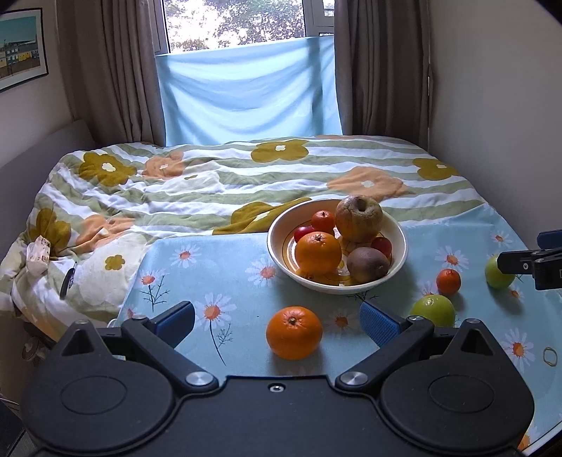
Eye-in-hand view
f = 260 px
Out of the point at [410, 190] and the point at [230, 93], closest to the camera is the point at [410, 190].
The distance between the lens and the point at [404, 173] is 938 millimeters.
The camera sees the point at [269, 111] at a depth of 1471 millimeters.
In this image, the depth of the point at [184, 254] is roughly 411 millimeters.
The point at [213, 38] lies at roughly 1188 millimeters from the camera.
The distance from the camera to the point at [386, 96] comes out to 1241 millimeters.
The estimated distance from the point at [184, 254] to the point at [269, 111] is 1352 millimeters.
